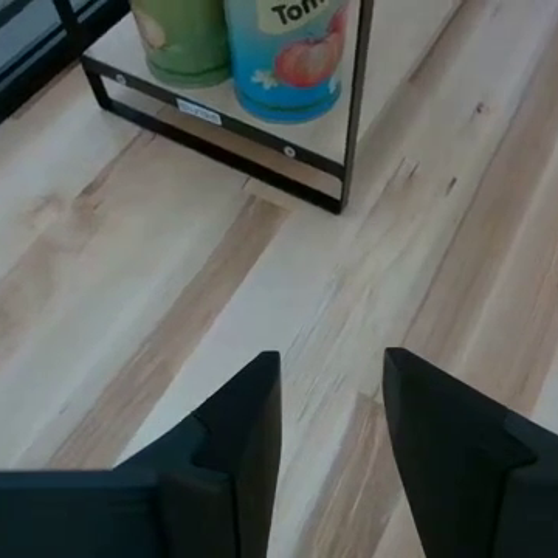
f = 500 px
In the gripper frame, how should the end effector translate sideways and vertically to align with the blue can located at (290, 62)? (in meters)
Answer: left: 0.008, then up: 0.075
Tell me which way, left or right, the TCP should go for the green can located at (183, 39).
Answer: left
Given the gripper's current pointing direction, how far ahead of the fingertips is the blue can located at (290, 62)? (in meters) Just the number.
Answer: 0.192
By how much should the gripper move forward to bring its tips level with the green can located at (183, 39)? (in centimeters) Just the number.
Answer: 22.4
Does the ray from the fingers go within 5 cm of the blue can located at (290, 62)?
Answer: no
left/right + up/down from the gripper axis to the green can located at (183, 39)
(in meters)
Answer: left: 0.070, then up: 0.090
